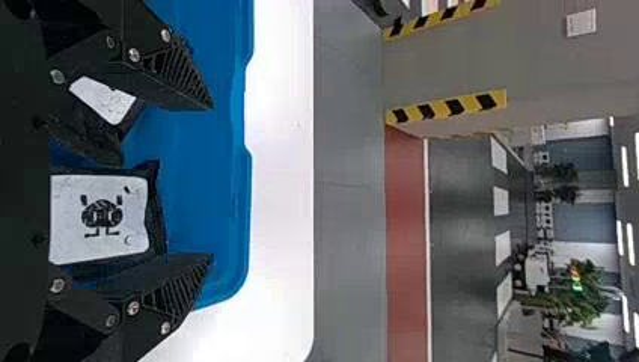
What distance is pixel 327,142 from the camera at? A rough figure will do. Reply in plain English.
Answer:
The camera sees pixel 327,142 at a depth of 181 cm.
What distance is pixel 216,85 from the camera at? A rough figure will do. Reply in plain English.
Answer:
The camera sees pixel 216,85 at a depth of 29 cm.
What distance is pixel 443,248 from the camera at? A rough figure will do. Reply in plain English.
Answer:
The camera sees pixel 443,248 at a depth of 340 cm.
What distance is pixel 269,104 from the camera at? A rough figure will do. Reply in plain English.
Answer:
The camera sees pixel 269,104 at a depth of 41 cm.
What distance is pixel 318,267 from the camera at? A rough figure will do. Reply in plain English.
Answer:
The camera sees pixel 318,267 at a depth of 167 cm.
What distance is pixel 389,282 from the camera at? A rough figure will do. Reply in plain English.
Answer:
The camera sees pixel 389,282 at a depth of 232 cm.
